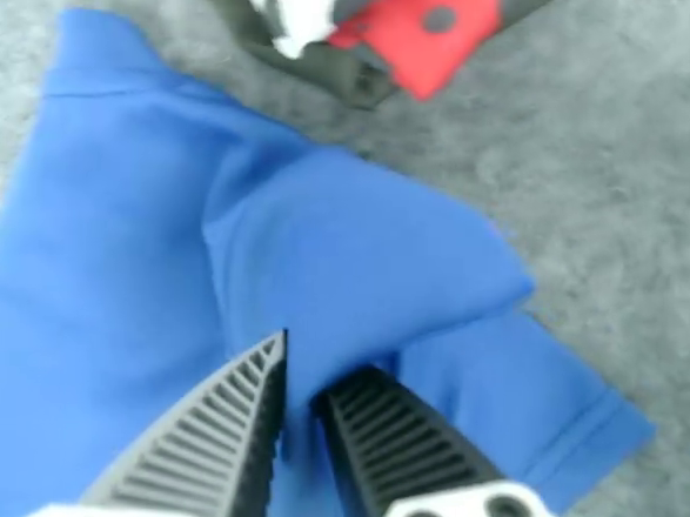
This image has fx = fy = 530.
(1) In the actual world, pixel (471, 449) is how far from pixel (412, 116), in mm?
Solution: 126mm
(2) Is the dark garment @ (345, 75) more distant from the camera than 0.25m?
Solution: no
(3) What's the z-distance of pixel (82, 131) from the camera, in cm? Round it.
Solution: 17cm
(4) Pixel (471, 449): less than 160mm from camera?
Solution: yes
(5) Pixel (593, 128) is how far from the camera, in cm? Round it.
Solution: 18cm
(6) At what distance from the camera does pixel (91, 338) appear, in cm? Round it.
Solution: 17cm
